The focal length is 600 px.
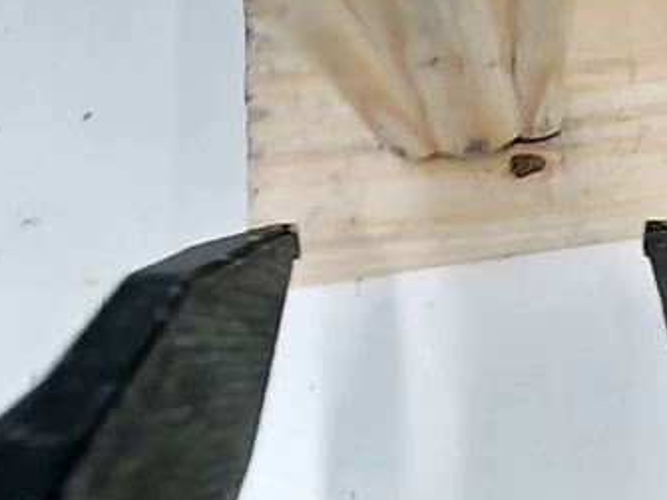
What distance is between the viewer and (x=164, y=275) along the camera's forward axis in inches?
3.09

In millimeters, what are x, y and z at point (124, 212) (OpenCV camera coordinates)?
(-52, -10, 170)

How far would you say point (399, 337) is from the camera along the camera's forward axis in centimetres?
14.6

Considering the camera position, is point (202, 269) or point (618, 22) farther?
point (618, 22)

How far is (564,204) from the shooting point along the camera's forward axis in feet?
0.470

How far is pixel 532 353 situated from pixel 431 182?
5.0cm

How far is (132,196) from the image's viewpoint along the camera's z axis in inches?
6.74

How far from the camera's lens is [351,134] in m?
0.161

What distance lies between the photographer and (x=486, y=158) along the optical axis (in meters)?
0.150

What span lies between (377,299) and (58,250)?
0.274 ft

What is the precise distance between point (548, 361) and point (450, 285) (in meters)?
0.030

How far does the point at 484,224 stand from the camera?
0.147m

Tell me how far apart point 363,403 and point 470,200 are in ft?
0.183

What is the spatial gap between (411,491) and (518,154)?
0.085 m

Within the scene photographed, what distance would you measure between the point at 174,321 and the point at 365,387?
8.2 cm

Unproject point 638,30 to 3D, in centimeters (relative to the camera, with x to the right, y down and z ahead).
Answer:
(8.1, -5.9, 14.9)

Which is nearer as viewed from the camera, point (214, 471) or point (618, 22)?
point (214, 471)

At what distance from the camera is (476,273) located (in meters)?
0.145

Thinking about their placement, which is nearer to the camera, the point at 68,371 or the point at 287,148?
the point at 68,371

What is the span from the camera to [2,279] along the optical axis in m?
0.174

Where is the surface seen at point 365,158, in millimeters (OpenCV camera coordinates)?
(8, -24, 158)
